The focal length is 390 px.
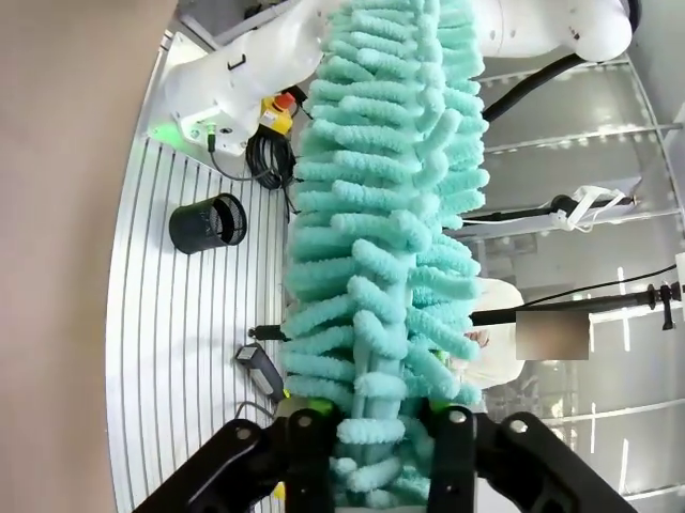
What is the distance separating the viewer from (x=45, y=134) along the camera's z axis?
0.886ft

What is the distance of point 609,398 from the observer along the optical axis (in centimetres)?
184.3

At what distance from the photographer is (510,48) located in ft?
1.517

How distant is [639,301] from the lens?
0.346m

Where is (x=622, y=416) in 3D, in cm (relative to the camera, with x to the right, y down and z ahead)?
(169.5, 93.4, 177.8)

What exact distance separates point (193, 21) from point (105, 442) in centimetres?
189.8

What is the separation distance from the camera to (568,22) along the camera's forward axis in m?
0.370

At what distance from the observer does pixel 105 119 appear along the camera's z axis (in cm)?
33.4

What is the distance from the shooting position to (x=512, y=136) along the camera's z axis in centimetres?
227.7

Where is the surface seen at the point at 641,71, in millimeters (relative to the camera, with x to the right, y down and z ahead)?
(2005, -1285, 1798)

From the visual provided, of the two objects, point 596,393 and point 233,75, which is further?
point 596,393

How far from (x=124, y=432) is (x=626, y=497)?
8.768 feet

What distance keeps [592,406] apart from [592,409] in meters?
0.021

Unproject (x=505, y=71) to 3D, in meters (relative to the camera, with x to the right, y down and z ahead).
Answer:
(1.153, -1.354, 2.343)

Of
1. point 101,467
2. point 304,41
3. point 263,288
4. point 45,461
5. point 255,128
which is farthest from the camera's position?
point 263,288

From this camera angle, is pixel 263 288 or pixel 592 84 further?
pixel 592 84

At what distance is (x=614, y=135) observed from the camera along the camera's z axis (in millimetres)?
1940

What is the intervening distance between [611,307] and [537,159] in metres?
2.170

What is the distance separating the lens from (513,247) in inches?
92.43

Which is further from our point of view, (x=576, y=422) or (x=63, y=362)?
(x=576, y=422)

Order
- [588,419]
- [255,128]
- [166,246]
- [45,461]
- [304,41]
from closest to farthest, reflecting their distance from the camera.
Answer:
[45,461] → [304,41] → [166,246] → [255,128] → [588,419]

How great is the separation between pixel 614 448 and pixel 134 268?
259.9 centimetres

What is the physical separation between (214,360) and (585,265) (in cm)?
228.1
